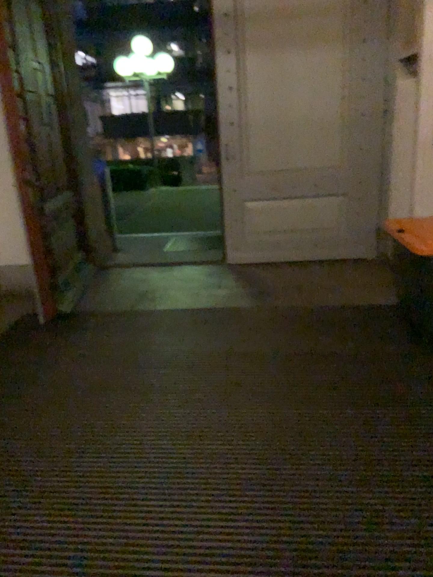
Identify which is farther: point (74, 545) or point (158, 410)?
point (158, 410)

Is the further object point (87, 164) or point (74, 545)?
point (87, 164)

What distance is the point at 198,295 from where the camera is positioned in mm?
4273

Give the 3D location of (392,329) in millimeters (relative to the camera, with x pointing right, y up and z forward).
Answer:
(1222, -324, 3344)

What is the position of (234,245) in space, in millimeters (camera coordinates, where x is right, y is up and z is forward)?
(195, 375, 4973)

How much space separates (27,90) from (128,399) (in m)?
2.27

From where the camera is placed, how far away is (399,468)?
2053mm

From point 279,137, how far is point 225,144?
524 millimetres

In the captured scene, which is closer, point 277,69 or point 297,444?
point 297,444

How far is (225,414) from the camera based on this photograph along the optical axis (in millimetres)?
2520

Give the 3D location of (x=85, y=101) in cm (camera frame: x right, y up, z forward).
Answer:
(-129, 180, 482)

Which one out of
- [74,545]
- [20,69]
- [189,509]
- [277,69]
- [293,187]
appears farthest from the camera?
[293,187]

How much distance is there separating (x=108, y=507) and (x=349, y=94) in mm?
3938

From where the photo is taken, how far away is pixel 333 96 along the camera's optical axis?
442 centimetres

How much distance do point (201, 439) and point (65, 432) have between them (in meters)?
0.70

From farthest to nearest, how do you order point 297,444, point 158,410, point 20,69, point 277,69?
point 277,69, point 20,69, point 158,410, point 297,444

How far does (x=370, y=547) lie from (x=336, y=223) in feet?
11.5

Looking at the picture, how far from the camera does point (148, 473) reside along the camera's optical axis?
213 centimetres

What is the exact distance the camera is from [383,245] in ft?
15.7

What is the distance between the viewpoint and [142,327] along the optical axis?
12.1 feet

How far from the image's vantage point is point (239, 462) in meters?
2.16

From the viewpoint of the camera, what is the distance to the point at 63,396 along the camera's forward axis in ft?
9.16

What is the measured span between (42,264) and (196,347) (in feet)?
4.44
